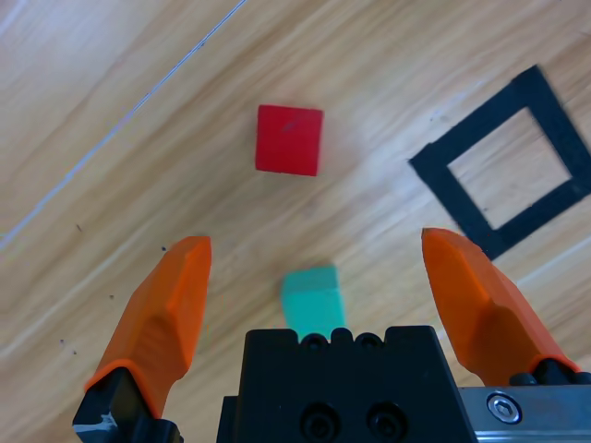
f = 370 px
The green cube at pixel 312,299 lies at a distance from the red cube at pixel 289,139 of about 10.9 cm.
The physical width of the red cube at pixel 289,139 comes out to 3.9 cm.
